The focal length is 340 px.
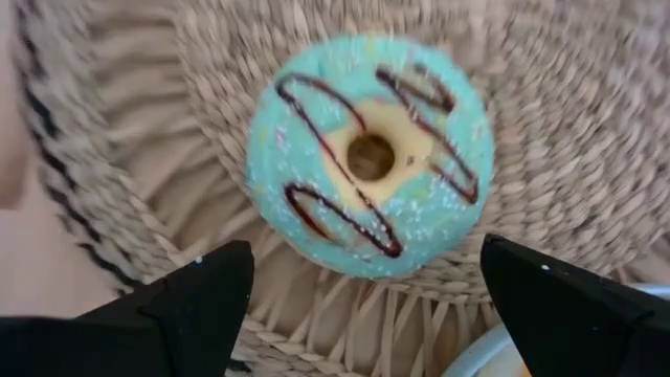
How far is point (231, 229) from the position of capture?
127 mm

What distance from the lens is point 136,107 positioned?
128 millimetres

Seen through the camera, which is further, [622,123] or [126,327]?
[622,123]

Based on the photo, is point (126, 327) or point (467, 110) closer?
point (126, 327)

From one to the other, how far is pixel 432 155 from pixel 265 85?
0.229ft

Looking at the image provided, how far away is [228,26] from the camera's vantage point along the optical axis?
132mm

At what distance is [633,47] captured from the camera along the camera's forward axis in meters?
0.145

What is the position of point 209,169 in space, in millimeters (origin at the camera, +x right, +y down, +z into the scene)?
(-48, -8, 128)

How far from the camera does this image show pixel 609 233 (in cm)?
13.8

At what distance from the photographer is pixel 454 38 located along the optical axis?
0.454ft

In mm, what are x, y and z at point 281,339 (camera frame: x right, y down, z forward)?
(-21, 55, 125)

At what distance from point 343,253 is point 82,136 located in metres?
0.107

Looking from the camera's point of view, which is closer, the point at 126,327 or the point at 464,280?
the point at 126,327

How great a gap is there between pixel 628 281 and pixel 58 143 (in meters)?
0.230

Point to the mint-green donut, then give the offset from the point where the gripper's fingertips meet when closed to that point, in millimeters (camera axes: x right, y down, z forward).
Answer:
(369, 155), offset (0, -30, -1)

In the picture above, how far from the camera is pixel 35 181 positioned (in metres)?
0.126

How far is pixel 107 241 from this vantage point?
0.124 metres

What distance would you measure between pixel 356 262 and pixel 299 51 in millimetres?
84
